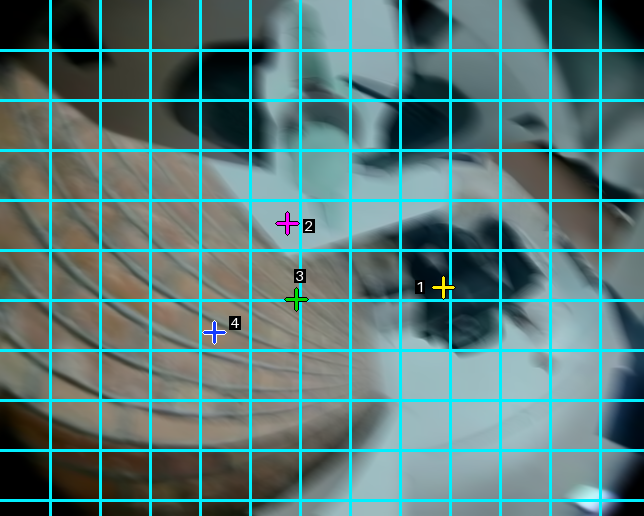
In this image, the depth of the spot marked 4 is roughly 11.1 in.
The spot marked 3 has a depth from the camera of 23.9 in.
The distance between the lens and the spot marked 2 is 19.5 in.
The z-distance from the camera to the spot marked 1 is 33.8 in.
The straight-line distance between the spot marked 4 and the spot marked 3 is 13.6 in.
